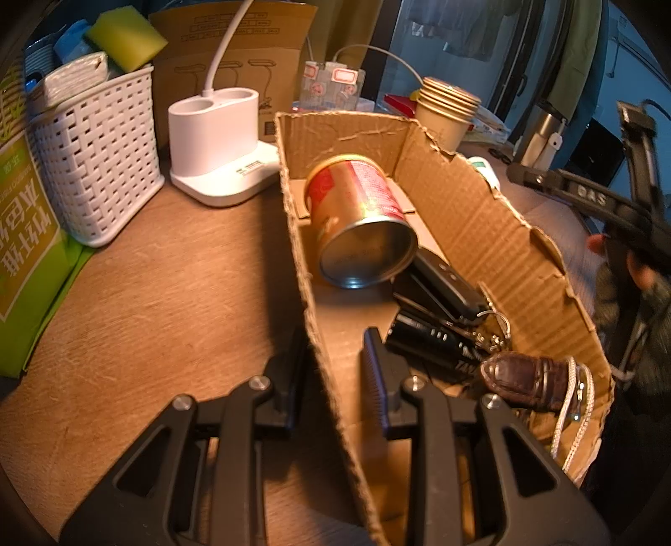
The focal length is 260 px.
Of the surface at 127,204 and the surface at 543,213, which sits deeper in the scene? Answer: The surface at 543,213
How far is it from the surface at 301,176 over to the surface at 370,80? Give it in inches. Answer: 17.6 inches
Out of the surface at 301,176 and the surface at 415,264, which is closer in? Answer: The surface at 415,264
does the surface at 370,80 sit closer to the lens than the surface at 409,277 does Answer: Nope
how far away is the surface at 420,213 from the camera in this shot
Give it in inches. Answer: 8.3 inches
Tell me the distance between the surface at 415,264 and the surface at 543,213. Give it in inches. Answer: 13.7 inches
How far is the surface at 409,277 from the surface at 127,204? Give it in inches. Answer: 8.4 inches
